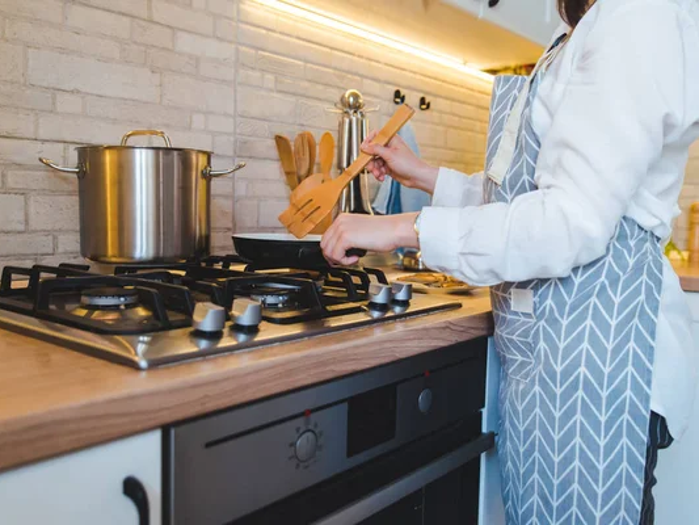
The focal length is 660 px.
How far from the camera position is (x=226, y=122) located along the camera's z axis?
1461 millimetres

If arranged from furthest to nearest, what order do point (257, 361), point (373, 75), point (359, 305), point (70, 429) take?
point (373, 75) > point (359, 305) > point (257, 361) > point (70, 429)

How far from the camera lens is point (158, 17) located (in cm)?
131

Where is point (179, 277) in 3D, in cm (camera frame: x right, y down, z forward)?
(-25, 2, 98)

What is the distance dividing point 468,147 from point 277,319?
159 cm

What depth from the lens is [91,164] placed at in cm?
111

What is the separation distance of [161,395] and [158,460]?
0.07 meters

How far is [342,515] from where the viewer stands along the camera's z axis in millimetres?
780

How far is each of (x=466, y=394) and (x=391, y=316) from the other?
23cm

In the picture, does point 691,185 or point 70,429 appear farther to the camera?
point 691,185

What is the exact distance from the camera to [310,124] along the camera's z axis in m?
1.65

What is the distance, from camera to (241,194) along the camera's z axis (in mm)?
1514

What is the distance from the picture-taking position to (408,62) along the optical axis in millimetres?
1938

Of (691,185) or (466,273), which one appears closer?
(466,273)

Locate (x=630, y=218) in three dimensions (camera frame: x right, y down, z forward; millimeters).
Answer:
(372, -58, 871)

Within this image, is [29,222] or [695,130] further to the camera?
[29,222]

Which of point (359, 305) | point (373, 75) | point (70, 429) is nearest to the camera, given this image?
point (70, 429)

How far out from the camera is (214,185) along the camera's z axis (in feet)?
4.79

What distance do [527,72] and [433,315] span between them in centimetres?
154

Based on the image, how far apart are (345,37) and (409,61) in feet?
0.94

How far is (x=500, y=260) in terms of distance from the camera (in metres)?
0.80

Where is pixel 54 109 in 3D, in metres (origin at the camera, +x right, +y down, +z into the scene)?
(-0.53, -0.27, 1.18)

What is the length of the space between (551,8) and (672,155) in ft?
4.03
